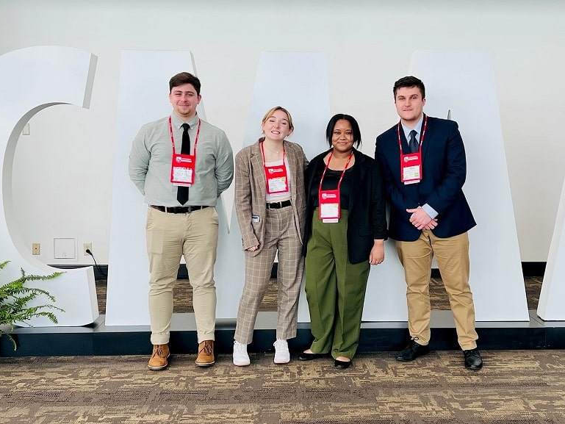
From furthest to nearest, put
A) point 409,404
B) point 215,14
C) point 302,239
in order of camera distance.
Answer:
point 215,14 → point 302,239 → point 409,404

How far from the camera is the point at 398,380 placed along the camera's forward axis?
8.94ft

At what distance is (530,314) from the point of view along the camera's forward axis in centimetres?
350

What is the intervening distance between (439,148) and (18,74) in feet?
8.16

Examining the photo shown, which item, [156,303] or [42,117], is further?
[42,117]

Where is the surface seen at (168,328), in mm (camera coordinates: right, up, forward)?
(-648, -663, 3051)

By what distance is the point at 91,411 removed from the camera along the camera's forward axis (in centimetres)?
245

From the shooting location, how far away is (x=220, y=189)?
3.08 m

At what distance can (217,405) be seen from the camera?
97.2 inches

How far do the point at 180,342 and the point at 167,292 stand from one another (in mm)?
381

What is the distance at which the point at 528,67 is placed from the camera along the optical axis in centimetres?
520

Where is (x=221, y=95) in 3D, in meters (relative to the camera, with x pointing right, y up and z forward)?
(-0.61, 1.17, 5.31)

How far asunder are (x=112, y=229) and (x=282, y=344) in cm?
127

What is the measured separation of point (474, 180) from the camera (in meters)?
3.28

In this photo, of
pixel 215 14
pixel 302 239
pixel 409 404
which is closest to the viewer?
pixel 409 404

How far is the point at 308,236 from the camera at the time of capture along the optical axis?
2.96 meters

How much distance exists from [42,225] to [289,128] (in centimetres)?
355

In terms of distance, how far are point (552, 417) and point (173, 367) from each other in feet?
6.38

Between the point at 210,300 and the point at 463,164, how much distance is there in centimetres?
161

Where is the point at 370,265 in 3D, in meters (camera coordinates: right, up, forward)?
(0.53, -0.32, 3.14)

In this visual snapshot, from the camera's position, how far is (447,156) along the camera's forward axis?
9.39 feet

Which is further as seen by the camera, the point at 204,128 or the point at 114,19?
the point at 114,19

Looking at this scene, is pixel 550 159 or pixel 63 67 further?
pixel 550 159
